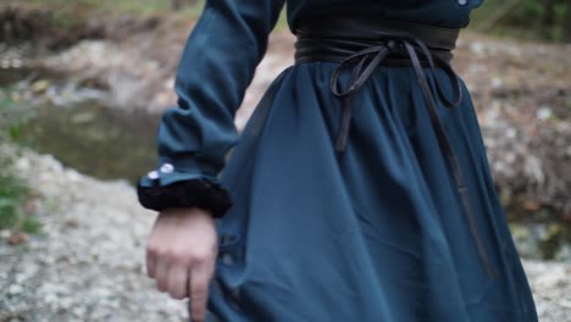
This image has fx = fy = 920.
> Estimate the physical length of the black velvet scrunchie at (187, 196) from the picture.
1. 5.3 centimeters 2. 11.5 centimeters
2
